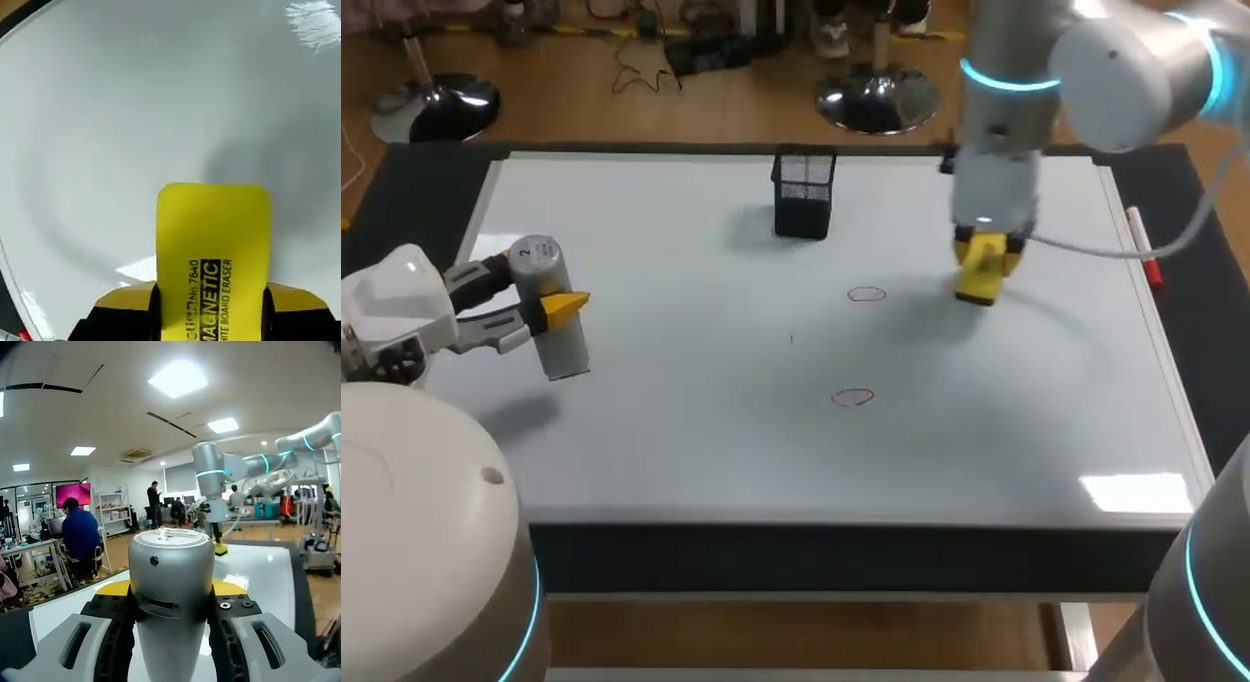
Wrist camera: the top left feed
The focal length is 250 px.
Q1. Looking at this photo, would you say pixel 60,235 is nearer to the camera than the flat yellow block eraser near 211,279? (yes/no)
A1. No.

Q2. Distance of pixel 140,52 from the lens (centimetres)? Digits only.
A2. 19.3

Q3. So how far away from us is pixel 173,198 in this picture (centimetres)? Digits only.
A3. 9.8

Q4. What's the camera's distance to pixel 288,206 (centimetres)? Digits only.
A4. 15.8

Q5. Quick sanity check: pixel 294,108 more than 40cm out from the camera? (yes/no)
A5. No.

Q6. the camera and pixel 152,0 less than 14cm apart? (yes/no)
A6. No.

